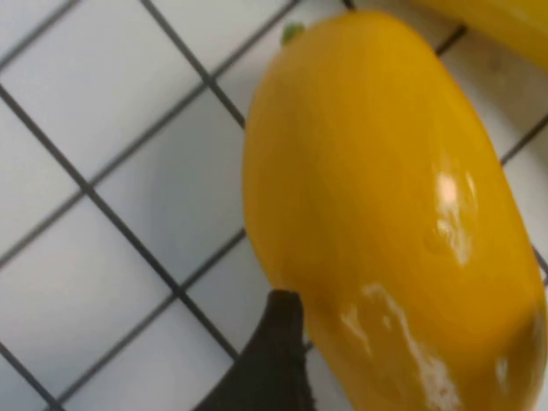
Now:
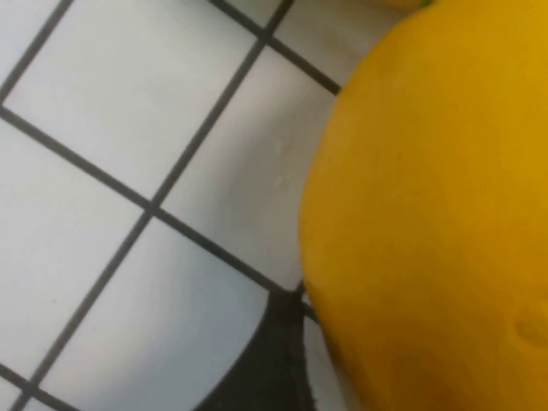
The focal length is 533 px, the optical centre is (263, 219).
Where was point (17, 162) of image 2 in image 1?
[136, 44]
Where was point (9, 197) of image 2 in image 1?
[124, 66]
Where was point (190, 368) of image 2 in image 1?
[215, 227]
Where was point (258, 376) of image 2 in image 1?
on the gripper
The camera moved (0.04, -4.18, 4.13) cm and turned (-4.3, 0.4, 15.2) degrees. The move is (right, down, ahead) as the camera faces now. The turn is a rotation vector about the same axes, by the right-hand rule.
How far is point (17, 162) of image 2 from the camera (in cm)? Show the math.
Same point in image 1: (136, 44)
Lens distortion: small
Without the rotation = (136, 44) rotated by (4.3, -0.4, -15.2) degrees = (81, 40)
Disparity in y = 40 - 162 = -122 px
Pixels from centre = 40 - 219 = -179 px
Depth = (focal length · move down - pixels from centre · move ahead) / disparity = (533 · (-4.18) - (-179) · 4.13) / (-122) = (-2227.94 - (-739.27)) / (-122) = -1488.67 / (-122) = 12.2 cm
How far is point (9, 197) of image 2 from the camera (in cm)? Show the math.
Same point in image 1: (124, 66)
Lens distortion: small
Without the rotation = (124, 66) rotated by (4.3, -0.4, -15.2) degrees = (75, 66)
Disparity in y = 66 - 197 = -131 px
Pixels from centre = 66 - 219 = -153 px
Depth = (focal length · move down - pixels from centre · move ahead) / disparity = (533 · (-4.18) - (-153) · 4.13) / (-131) = (-2227.94 - (-631.89)) / (-131) = -1596.05 / (-131) = 12.2 cm
